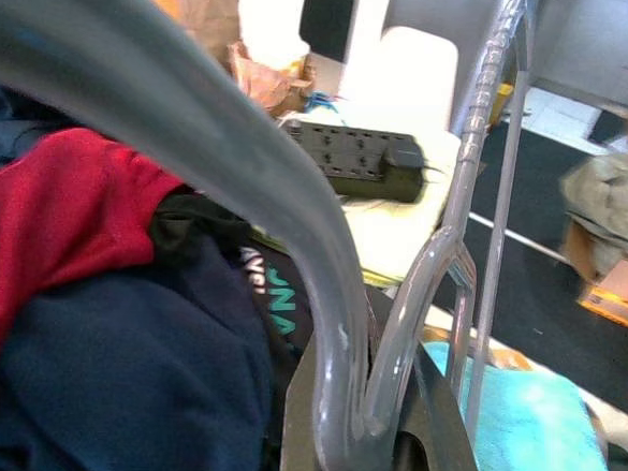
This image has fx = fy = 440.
What distance is the spot at (403, 466) from the camera at? I need it in cm.
=> about 6.5 centimeters
What's the camera's distance to the spot at (43, 297)? I need it in cm.
=> about 22.7 centimeters
What's the range from the camera to the spot at (449, 464)? I need it in cm.
=> about 6.1 centimeters
Which of the spot at (258, 94) or the spot at (42, 425) is the shorter distance from the camera?
=> the spot at (42, 425)
